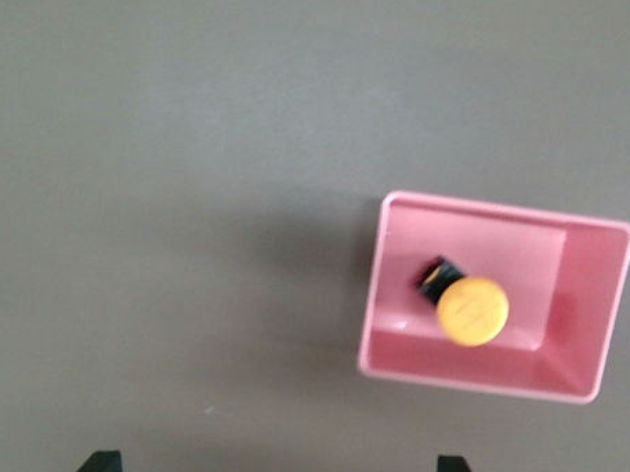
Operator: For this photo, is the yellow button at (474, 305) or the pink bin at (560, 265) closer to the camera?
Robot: Looks like the yellow button.
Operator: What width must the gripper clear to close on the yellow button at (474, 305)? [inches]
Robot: Best guess: 1.6in.
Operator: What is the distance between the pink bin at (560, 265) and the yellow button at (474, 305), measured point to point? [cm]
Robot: 11.2cm or so.
